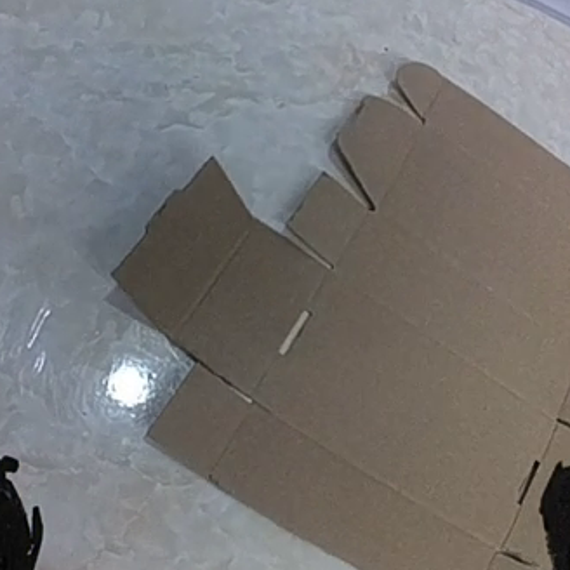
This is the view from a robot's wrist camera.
1. Work out how far left or right the cardboard at 393,383 is from the claw. Round it.
right by 7 centimeters
2. Would moving the gripper 39 centimeters in its pointing direction leave it still before the cardboard at 393,383? Reply YES or NO.
NO
